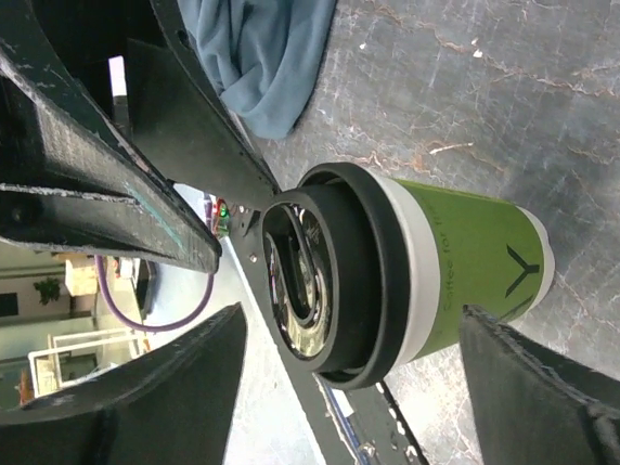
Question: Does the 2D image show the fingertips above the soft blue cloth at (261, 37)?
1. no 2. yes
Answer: 1

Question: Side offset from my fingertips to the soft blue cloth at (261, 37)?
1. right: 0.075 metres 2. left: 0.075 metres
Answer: 2

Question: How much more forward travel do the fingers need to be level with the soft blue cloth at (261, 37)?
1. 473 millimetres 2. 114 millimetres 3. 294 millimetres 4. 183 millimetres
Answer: 3

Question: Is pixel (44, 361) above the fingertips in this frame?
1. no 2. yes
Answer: 1

